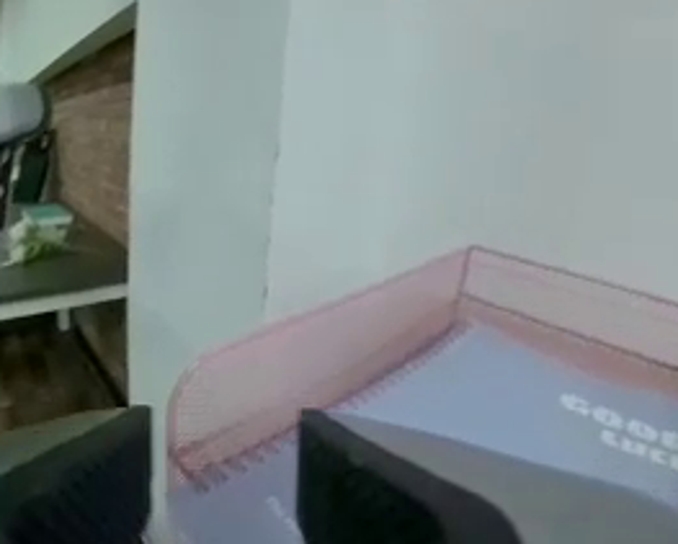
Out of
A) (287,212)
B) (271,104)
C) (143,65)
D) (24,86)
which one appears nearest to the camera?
(24,86)

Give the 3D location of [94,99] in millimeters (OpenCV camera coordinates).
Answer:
(-944, -686, 1229)

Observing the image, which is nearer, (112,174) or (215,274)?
(215,274)

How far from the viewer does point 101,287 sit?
777 mm

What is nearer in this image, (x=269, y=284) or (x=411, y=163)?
(x=269, y=284)

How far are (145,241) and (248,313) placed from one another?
306 mm

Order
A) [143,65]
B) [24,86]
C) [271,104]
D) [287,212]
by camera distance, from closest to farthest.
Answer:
1. [24,86]
2. [271,104]
3. [287,212]
4. [143,65]

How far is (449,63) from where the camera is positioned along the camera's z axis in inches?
16.65

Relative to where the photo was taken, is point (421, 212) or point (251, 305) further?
point (421, 212)

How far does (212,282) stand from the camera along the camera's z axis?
0.477m

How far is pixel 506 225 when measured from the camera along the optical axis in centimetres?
42.4

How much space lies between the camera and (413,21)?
435 millimetres

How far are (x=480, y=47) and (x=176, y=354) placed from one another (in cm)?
59.8

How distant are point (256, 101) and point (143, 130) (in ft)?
1.049

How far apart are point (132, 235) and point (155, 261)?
10.8 centimetres

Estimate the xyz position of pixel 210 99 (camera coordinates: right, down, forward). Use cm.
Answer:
(-14.9, -21.1, 42.3)

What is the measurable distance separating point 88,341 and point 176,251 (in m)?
1.505

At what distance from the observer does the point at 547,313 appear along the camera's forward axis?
342mm

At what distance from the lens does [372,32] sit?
0.411 metres

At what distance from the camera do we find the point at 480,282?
0.380m

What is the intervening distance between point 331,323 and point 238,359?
0.069m

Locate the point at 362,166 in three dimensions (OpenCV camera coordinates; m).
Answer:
(0.030, -0.124, 0.460)

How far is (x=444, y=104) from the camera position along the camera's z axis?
1.438ft
